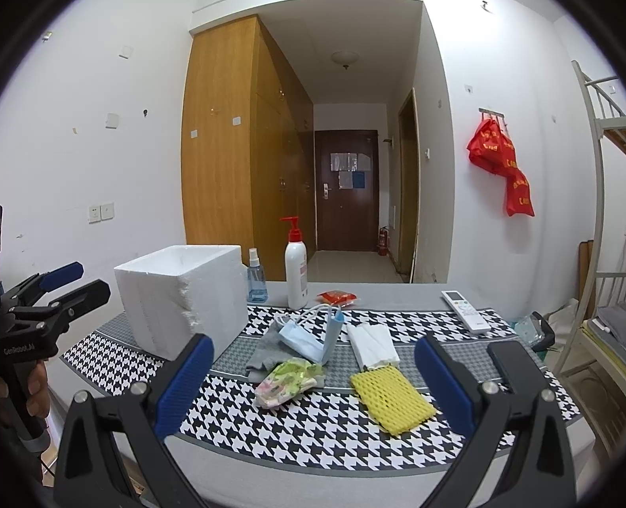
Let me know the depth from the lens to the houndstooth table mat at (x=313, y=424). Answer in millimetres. 232
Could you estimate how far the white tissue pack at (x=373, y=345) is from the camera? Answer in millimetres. 358
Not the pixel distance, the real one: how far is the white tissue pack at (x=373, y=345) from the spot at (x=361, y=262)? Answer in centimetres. 317.8
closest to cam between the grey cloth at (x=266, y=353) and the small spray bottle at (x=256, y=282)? grey cloth
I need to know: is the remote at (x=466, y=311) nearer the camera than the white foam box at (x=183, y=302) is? Nope.
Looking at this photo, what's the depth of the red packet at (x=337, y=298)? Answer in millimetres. 526
